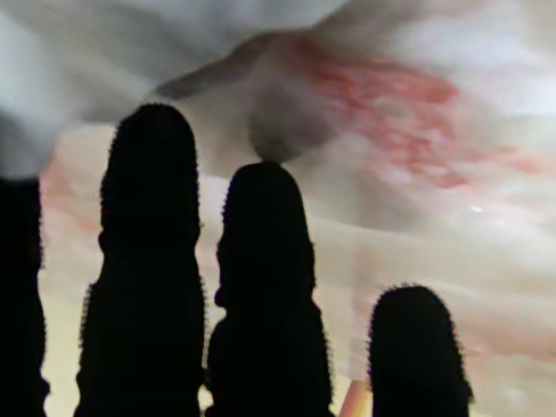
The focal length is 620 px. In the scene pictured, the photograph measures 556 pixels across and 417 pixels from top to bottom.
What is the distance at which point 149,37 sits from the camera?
0.360 feet

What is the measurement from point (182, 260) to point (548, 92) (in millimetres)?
62

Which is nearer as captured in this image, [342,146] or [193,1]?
[193,1]

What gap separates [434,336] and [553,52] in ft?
0.18

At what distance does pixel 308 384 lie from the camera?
0.11 metres

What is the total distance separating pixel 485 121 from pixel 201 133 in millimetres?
57

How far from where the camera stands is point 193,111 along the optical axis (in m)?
0.14

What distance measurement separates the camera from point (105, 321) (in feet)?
0.34

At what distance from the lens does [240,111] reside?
0.440 ft

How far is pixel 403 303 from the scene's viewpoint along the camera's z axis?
0.438ft

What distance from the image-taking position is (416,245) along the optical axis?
18.0 cm

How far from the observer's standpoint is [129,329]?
10.1 centimetres

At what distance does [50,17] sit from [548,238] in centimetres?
11.9

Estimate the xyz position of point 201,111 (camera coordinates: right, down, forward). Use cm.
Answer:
(-1.7, -2.1, 13.6)

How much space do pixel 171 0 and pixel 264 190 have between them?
4.0 cm

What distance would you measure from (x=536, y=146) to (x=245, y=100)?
0.05 m

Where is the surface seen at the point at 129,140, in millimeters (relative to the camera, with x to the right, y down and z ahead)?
(-27, -13, 111)

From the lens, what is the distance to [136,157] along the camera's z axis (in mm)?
110

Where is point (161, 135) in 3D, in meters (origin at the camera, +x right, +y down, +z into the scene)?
(-0.021, -0.013, 0.112)
